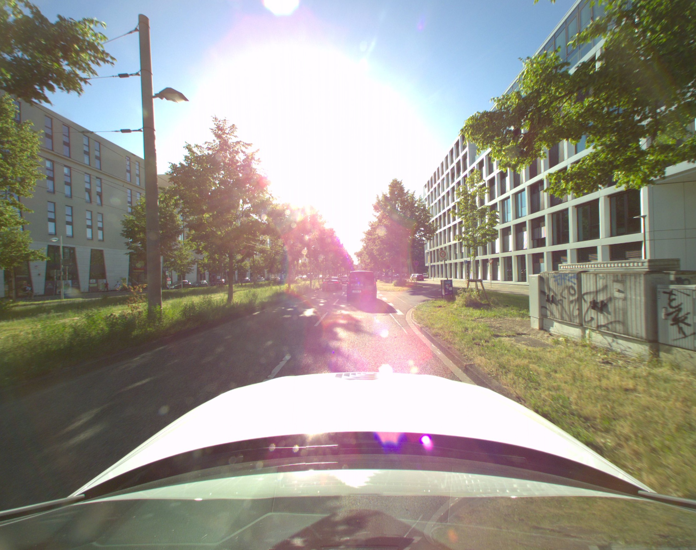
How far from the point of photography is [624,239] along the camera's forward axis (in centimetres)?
1695

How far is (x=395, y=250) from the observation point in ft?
106

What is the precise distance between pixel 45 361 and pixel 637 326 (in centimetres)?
939

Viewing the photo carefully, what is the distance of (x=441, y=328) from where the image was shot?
641 cm

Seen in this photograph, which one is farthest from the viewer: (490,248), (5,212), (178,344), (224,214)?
(490,248)

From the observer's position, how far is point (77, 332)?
5580 mm

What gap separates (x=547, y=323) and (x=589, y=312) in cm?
132

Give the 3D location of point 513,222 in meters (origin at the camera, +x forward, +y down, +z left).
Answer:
(29.03, -5.65, -17.90)

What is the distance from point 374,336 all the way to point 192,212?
29.3 feet

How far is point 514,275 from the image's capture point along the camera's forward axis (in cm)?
2917

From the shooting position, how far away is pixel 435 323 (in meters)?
7.11

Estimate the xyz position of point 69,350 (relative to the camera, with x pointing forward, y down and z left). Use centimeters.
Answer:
(438, 128, 476)

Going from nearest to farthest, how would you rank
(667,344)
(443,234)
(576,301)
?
(667,344)
(576,301)
(443,234)

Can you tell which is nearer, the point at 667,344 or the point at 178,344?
the point at 667,344

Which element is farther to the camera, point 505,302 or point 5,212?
point 5,212

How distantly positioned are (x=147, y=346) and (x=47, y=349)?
4.51 ft

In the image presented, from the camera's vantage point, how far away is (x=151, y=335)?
19.0 feet

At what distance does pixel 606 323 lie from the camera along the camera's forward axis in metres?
4.69

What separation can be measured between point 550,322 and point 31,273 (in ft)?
175

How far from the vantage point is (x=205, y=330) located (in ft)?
24.2

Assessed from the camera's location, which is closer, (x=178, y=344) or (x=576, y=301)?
(x=576, y=301)

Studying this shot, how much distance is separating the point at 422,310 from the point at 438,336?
14.8 feet

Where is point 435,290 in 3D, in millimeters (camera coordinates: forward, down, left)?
(23035, 1514, -7294)
